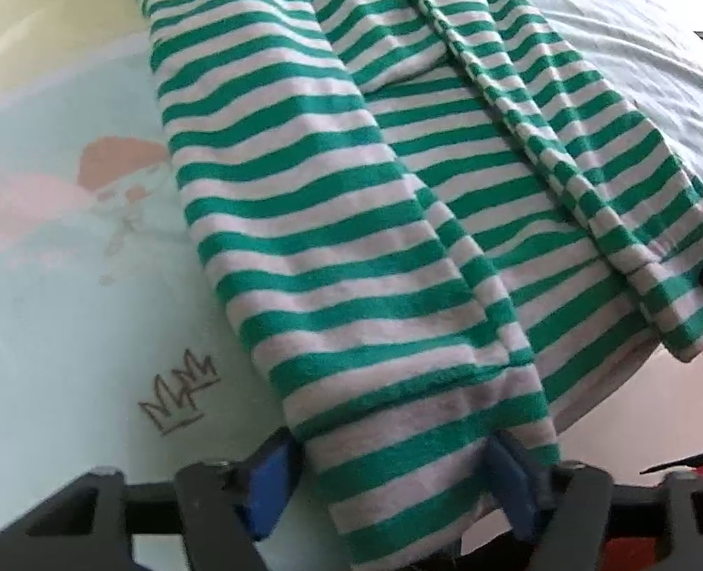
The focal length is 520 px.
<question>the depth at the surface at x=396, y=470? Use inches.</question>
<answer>5.6 in</answer>
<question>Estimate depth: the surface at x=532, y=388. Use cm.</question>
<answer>16.0 cm</answer>
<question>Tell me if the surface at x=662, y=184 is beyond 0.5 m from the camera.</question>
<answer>no</answer>
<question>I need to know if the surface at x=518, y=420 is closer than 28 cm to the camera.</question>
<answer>yes</answer>
